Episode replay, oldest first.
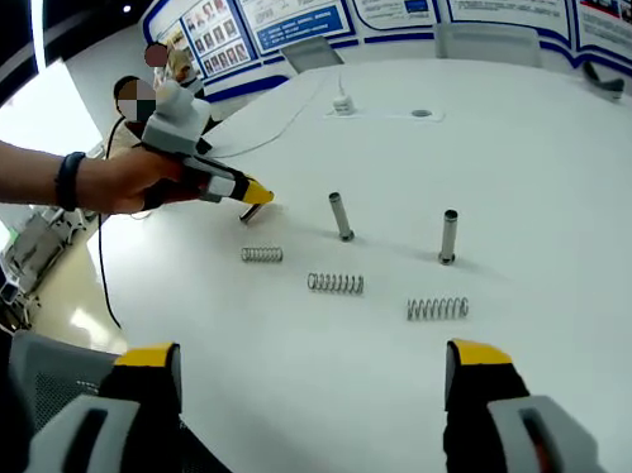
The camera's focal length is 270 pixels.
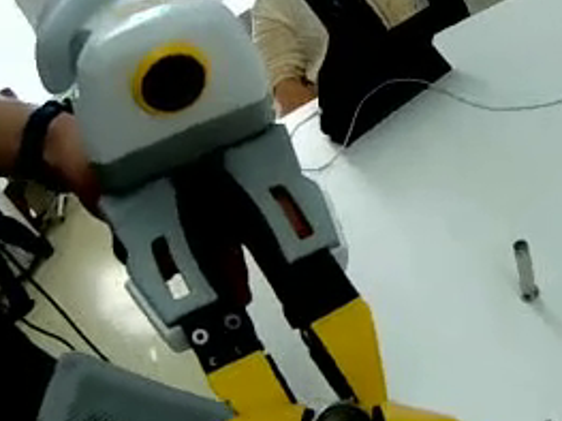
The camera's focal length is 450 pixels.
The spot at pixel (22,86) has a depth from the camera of 386.0 centimeters.
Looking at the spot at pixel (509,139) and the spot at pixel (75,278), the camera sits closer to the spot at pixel (509,139).
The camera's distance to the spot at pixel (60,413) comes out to 26.8 centimeters.
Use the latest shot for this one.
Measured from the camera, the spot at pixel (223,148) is 17.9 centimeters away.
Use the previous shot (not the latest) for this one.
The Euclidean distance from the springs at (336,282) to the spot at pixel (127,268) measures 38.2 centimeters.
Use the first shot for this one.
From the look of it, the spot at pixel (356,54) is 193.2 centimeters from the camera.
